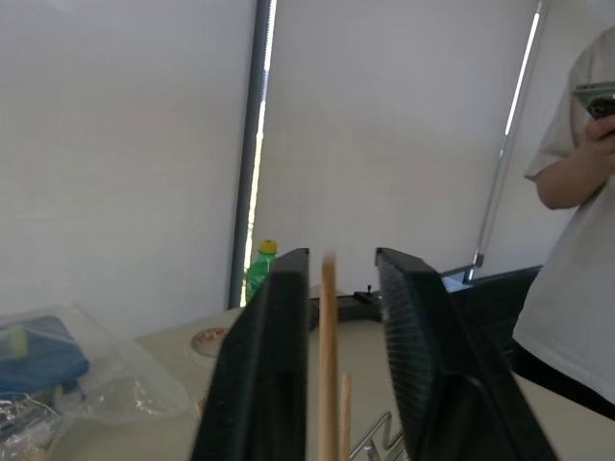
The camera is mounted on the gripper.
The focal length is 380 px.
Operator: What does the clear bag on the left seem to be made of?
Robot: Clear plastic
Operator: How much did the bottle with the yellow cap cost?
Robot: Can't tell from the photo
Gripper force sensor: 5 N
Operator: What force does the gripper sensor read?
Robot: The gripper force sensor reads 5 N.
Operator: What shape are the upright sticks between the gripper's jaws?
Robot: They are long, thin and straight.
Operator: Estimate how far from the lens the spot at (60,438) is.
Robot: 35.6 cm
